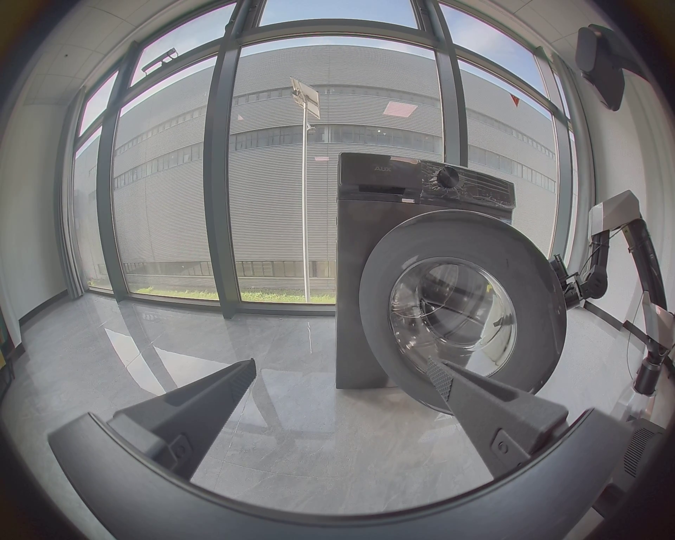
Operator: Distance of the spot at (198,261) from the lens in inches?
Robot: 44.8 inches.
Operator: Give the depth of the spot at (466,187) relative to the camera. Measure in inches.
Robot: 16.3 inches.
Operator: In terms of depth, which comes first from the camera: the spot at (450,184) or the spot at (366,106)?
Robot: The spot at (450,184).
